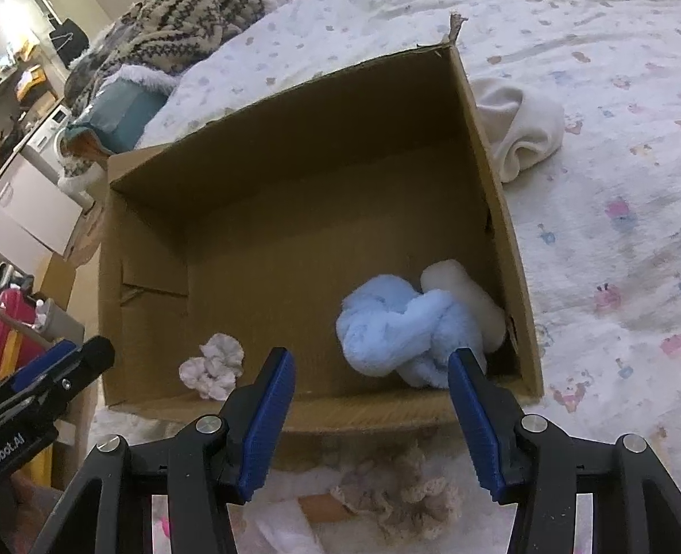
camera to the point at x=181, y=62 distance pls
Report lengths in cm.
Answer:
Around 63.4 centimeters.
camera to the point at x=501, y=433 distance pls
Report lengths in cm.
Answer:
That's 7.2 centimeters.
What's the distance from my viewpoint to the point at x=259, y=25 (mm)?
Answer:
Looks like 715 millimeters.
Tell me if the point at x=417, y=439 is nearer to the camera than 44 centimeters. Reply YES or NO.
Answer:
YES.
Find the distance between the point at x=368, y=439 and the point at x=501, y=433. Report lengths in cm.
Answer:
approx 16.1 centimeters
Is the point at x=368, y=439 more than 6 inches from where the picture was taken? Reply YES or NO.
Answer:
YES.
